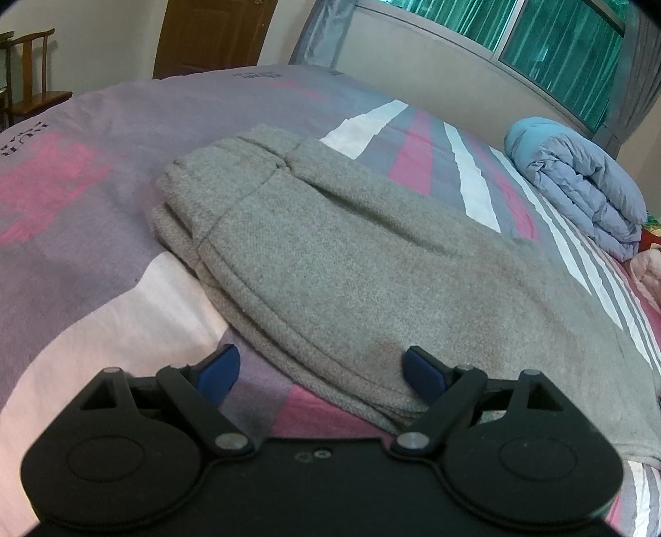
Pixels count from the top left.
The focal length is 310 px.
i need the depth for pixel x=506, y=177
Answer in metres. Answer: around 0.604 m
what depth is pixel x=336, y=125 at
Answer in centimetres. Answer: around 41.0 cm
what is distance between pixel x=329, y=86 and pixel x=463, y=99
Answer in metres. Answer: around 1.039 m
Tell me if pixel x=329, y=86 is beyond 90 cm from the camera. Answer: no
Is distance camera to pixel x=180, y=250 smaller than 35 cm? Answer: yes
